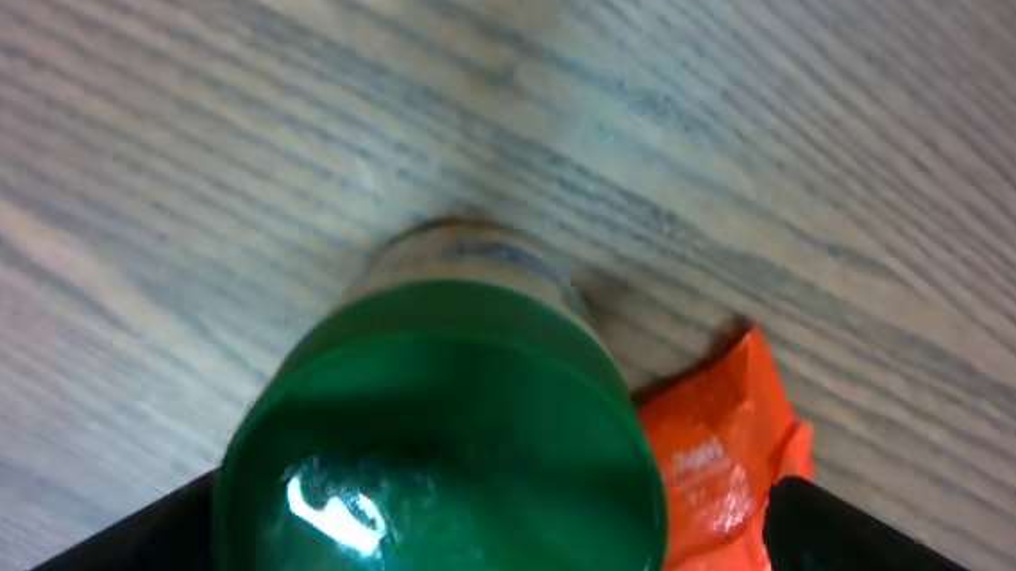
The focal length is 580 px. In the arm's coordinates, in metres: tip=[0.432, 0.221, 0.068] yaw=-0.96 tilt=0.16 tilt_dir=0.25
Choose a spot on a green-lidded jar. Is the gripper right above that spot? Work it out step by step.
Green-lidded jar: at (439, 482)
Where the gripper would land: (507, 504)
Error right in the image ≈ -0.010 m
Error up in the image ≈ 0.014 m
Image right, in the arm's axes = (cos(yaw), sin(yaw)) = (cos(-0.96), sin(-0.96)) = (0.574, -0.819)
Image up, in the arm's axes = (-sin(yaw), cos(yaw)) = (0.819, 0.574)
Move = error right × image right + error up × image up = -0.010 × (0.574, -0.819) + 0.014 × (0.819, 0.574) = (0.006, 0.016) m
Target = tip + move = (0.432, 0.221) + (0.006, 0.016) = (0.438, 0.237) m
Distance to move = √(0.006² + 0.016²) = 0.017 m
Lined up (within 0.02 m)? 0.017 < 0.02, so yes
